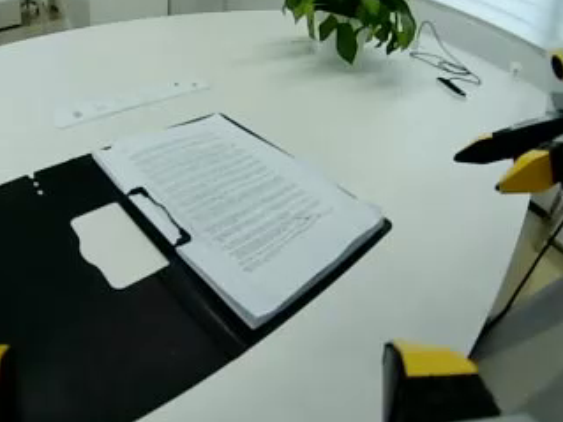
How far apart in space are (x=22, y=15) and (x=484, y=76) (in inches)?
199.43

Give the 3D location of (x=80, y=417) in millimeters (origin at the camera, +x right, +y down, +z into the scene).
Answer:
(-129, 149, 202)

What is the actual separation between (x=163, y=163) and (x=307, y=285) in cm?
22.5

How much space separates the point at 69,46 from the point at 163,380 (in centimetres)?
87.1

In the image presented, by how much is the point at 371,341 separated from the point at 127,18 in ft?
10.074

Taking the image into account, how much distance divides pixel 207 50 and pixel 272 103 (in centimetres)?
32.7

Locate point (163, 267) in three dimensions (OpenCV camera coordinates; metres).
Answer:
(-0.105, 0.052, 0.322)

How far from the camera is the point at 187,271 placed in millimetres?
326

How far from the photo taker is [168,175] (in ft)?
1.333

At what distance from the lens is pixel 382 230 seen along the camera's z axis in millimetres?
425

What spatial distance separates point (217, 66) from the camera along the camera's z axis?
2.474ft

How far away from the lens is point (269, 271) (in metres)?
0.330

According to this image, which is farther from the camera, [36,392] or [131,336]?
[131,336]

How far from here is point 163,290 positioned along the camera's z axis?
305mm

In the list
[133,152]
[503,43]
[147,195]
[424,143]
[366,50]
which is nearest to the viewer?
[147,195]

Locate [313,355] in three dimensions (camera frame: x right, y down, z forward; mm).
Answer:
(30, 117, 287)

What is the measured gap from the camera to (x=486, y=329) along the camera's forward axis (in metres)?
0.345

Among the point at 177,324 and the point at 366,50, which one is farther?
the point at 366,50

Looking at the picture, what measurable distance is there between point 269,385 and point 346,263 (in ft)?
0.512

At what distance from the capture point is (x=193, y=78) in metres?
0.674

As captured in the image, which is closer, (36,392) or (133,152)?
(36,392)

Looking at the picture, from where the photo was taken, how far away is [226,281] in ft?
1.030

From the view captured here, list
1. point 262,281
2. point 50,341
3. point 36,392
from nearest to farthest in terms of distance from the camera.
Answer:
point 36,392
point 50,341
point 262,281
